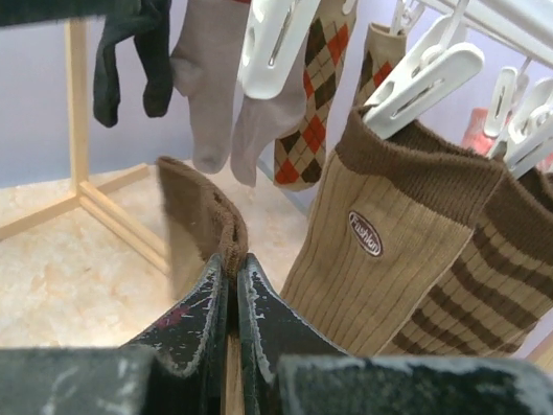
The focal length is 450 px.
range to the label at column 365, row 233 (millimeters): 221
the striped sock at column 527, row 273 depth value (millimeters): 223
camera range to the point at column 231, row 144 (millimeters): 577
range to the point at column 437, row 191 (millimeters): 186
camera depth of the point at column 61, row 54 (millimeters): 664
